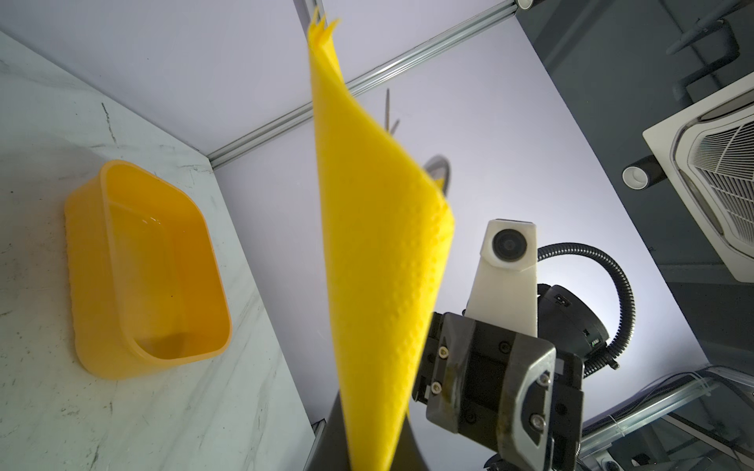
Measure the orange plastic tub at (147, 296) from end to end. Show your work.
Physical size ≈ 22.8 cm
Endpoints: (109, 161), (162, 369)
Apparent size = √((162 − 109)² + (369 − 161)²) = 215 px
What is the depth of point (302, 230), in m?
0.74
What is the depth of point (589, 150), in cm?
71.2
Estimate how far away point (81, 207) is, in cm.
28.8
